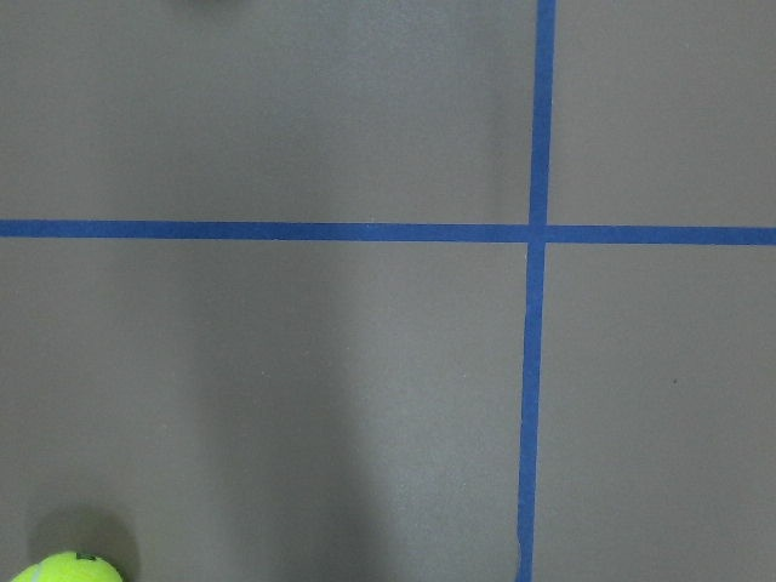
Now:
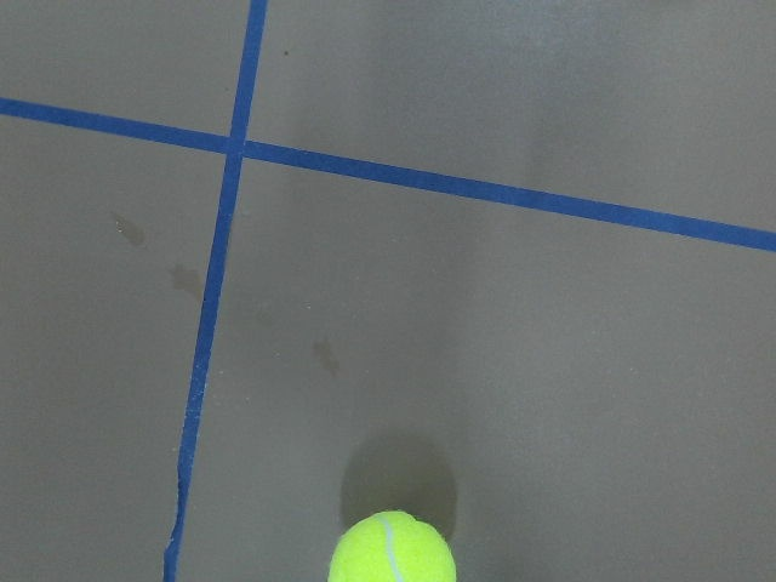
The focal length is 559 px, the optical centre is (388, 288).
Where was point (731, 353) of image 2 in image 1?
[354, 341]
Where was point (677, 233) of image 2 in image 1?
[278, 238]
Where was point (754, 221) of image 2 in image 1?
[345, 215]
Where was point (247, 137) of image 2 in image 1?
out of view
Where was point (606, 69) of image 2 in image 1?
[178, 94]
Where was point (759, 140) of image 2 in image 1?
[331, 139]
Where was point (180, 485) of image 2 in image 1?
out of view
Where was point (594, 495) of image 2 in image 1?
[262, 498]
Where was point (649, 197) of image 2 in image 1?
[245, 208]
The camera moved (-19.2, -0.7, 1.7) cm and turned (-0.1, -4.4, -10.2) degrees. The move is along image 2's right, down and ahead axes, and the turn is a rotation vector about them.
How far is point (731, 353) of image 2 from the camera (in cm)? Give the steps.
In image 1: (354, 341)
Lens distortion: small
Corrected for the turn = (354, 341) rotated by (0.1, 4.4, 10.2) degrees = (388, 337)
Disparity in x = 388 - 731 = -343 px
Pixels from centre = 388 - 388 = 0 px
Depth = (focal length × move right - pixels from centre × move ahead) / disparity = (559 × (-19.2) - 0 × 1.7) / (-343) = (-10732.8 - 0) / (-343) = -10732.8 / (-343) = 31.3 cm
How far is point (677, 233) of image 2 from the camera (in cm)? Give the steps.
In image 1: (278, 238)
Lens distortion: small
Corrected for the turn = (278, 238) rotated by (0.1, 4.4, 10.2) degrees = (332, 223)
Disparity in x = 332 - 677 = -345 px
Pixels from centre = 332 - 388 = -56 px
Depth = (focal length × move right - pixels from centre × move ahead) / disparity = (559 × (-19.2) - (-56) × 1.7) / (-345) = (-10732.8 - (-95.2)) / (-345) = -10637.6 / (-345) = 30.8 cm
